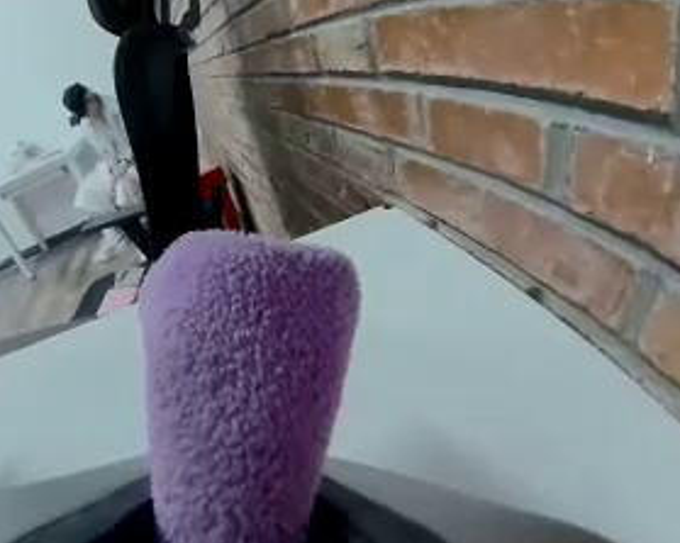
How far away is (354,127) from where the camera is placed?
39.7cm

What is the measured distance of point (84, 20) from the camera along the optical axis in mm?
1927

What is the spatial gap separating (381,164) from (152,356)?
351mm

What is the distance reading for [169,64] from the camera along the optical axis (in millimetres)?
456

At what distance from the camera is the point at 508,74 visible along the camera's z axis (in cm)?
19.9

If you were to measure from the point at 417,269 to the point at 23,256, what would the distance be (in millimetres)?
3504

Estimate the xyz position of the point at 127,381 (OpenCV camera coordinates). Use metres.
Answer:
(-0.159, 0.087, 0.244)

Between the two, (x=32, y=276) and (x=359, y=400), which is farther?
(x=32, y=276)

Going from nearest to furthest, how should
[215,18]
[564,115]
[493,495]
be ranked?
[493,495] → [564,115] → [215,18]

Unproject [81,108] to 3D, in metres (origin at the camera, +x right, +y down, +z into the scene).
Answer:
(-1.503, -1.016, 1.737)

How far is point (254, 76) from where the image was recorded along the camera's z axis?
2.147ft

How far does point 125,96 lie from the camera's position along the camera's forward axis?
36.3 cm

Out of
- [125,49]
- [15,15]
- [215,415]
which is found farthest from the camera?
[15,15]

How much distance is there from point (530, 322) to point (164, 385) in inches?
9.31

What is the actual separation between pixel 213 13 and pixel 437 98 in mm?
749

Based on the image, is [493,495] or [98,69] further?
[98,69]

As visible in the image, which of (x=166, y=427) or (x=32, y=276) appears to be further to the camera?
(x=32, y=276)

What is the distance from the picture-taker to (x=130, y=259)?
2.16 m

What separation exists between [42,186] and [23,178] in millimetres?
318

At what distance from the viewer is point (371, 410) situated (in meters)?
0.21

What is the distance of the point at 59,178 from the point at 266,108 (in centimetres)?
265.3

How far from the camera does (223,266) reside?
0.207 feet

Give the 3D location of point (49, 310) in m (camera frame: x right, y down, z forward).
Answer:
(-1.779, 0.259, 1.818)
